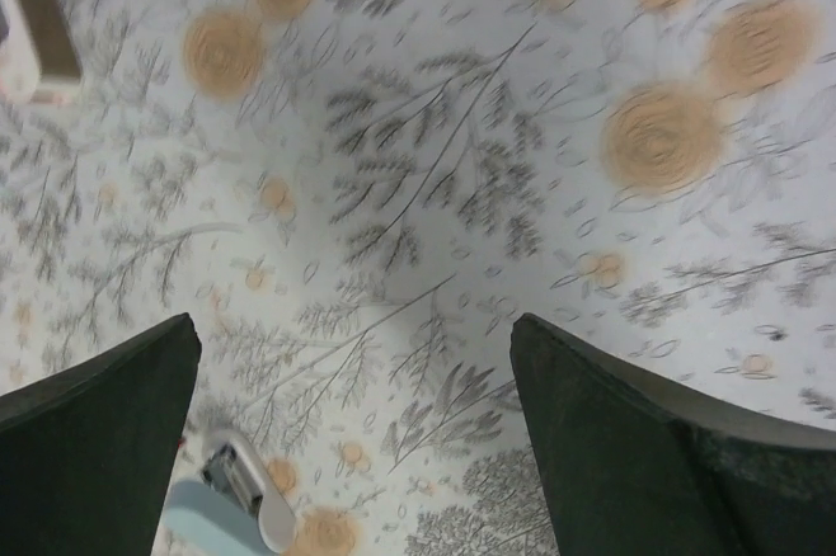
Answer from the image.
Approach-axis distance from fingertips to the stapler near <19, 47>, please. (Unit: millimeters) Digits only.
Answer: 144
what's the side-to-side gap from the fingers to the stapler near <19, 47>
(Unit: millimeters)
Answer: 148 left
